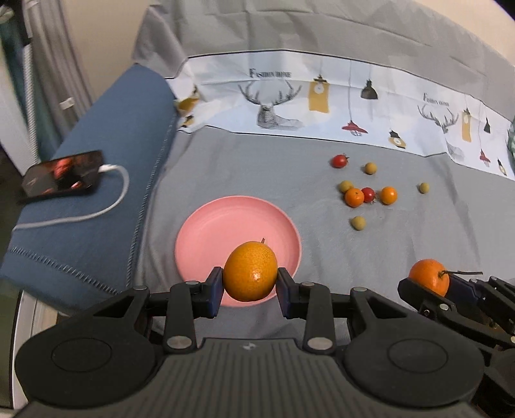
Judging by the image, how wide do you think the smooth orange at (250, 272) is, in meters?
approximately 0.032 m

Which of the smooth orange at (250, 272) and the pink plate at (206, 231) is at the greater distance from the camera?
the pink plate

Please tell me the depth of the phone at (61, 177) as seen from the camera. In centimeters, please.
approximately 26.0 cm

